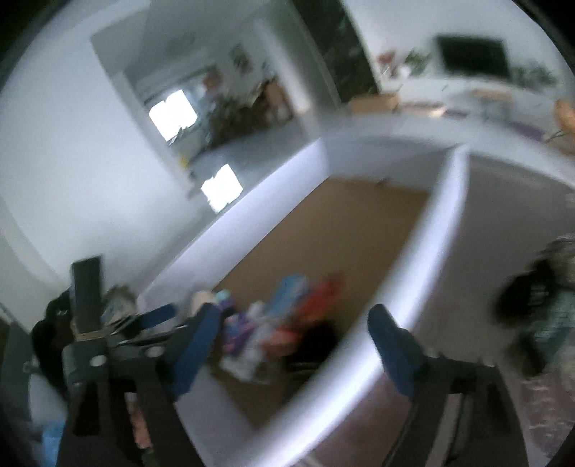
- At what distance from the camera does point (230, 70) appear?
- 140.4 in
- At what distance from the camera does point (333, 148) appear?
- 17.0 in
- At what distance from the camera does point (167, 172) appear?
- 71.3 in
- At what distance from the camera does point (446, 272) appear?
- 9.3 in
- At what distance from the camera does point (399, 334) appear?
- 3.1 in
